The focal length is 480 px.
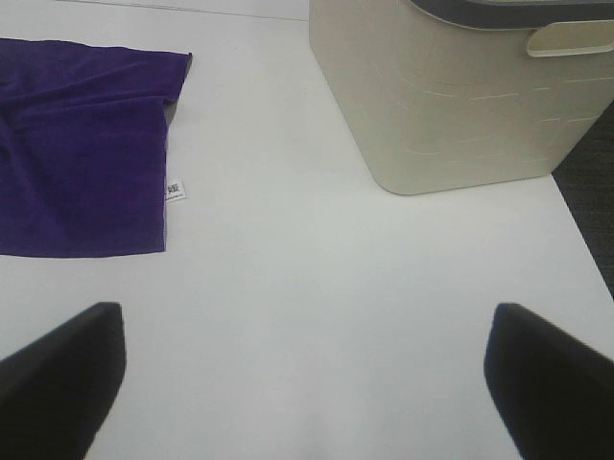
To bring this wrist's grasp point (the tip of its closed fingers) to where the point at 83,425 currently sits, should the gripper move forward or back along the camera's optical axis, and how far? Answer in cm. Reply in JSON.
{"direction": "back", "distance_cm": 2.1}

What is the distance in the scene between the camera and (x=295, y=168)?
487 mm

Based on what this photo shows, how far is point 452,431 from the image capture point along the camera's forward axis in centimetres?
33.9

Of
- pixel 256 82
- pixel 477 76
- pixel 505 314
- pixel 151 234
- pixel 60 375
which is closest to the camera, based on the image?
pixel 60 375

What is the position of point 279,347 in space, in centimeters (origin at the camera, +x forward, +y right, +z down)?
(36.8, -2.1, 10.3)

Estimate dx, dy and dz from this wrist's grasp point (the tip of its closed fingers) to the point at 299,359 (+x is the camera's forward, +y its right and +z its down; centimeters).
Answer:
(24.3, -0.6, 7.9)

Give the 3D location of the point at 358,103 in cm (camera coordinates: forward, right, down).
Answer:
(46.9, 5.0, -10.7)

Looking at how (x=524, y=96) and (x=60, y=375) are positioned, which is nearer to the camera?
(x=60, y=375)

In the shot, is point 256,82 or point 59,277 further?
point 256,82

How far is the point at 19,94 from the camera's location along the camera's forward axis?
18.96 inches

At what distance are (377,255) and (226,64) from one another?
315 mm

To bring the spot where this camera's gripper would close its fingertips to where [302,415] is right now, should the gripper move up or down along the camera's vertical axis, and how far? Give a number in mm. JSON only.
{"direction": "down", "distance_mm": 110}

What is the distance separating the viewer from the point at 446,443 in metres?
0.33

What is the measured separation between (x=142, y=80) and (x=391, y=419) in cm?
43.0

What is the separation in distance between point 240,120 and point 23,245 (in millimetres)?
242

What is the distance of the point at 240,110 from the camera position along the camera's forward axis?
21.13 inches

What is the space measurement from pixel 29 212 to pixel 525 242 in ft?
1.47

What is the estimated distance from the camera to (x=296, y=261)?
0.42 meters

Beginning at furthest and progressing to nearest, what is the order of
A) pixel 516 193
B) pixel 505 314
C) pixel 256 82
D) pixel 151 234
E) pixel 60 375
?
pixel 256 82 > pixel 516 193 > pixel 151 234 > pixel 505 314 > pixel 60 375

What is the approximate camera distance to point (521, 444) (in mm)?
107

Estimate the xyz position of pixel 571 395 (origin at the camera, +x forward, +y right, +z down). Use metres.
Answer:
(0.089, 0.048, 0.033)

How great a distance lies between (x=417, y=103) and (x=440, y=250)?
0.14 m

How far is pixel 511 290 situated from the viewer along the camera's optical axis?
0.42m

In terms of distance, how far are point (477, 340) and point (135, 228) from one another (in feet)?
0.99

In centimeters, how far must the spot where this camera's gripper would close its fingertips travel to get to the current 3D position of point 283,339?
26.1

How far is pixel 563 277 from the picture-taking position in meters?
0.43

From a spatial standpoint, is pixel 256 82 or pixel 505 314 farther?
pixel 256 82
